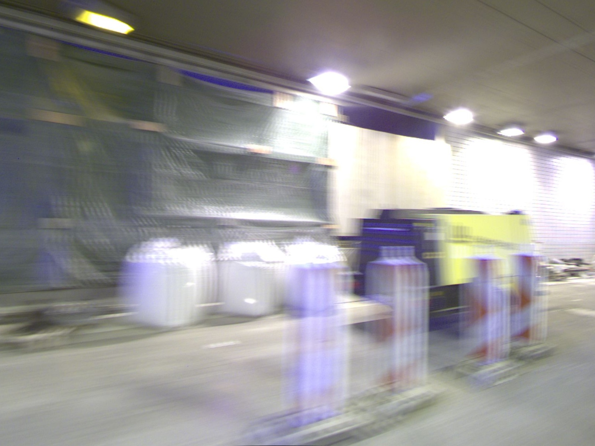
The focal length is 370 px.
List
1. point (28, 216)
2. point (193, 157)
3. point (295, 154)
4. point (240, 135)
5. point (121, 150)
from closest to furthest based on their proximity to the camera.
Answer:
point (28, 216) < point (121, 150) < point (193, 157) < point (240, 135) < point (295, 154)

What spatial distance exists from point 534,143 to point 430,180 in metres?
5.76

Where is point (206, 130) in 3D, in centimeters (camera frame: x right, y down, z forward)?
(-176, -171, 698)

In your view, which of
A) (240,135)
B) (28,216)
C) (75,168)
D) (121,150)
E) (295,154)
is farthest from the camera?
(295,154)

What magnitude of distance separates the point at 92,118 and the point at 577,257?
50.4 feet

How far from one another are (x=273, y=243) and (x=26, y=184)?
14.2ft

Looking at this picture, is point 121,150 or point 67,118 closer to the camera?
point 67,118

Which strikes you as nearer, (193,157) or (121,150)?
(121,150)

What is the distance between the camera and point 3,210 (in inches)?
204

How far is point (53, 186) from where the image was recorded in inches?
216

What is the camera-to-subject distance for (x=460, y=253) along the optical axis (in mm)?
4278

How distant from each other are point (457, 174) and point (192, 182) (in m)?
7.92

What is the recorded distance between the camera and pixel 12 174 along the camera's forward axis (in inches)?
206

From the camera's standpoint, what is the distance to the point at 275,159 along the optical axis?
767cm

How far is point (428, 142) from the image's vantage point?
1016cm

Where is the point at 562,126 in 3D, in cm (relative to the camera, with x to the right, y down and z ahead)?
(811, -283, 1161)

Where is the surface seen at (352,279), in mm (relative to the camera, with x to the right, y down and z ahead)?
(847, 852, 5742)

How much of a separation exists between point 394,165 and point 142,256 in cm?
668

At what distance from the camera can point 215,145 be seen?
696 centimetres

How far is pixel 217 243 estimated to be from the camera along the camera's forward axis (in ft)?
22.6

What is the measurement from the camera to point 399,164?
31.5ft

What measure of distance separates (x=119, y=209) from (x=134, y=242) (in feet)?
2.01

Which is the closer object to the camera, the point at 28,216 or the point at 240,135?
the point at 28,216
